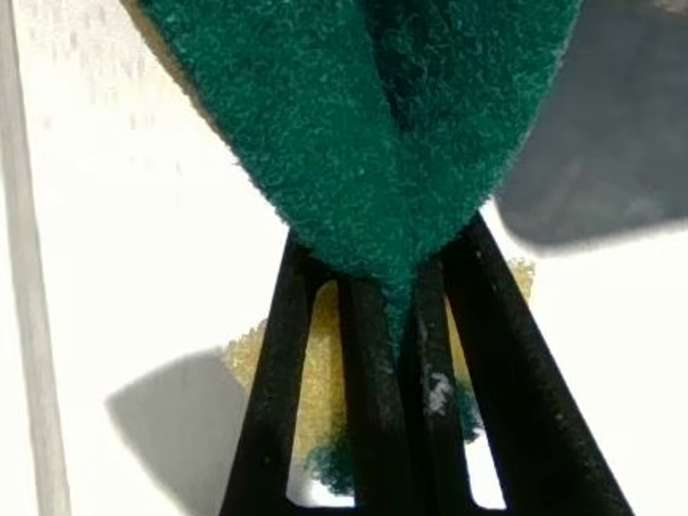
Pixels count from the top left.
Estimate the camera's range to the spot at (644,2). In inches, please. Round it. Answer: Close to 28 in.
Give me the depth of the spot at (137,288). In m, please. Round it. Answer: 0.34 m from the camera.
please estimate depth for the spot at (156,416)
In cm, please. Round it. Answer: Roughly 32 cm.
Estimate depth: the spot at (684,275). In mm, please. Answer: The camera is 343 mm from the spot at (684,275).
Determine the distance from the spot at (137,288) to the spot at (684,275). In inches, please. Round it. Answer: roughly 7 in
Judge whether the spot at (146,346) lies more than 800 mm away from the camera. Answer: no
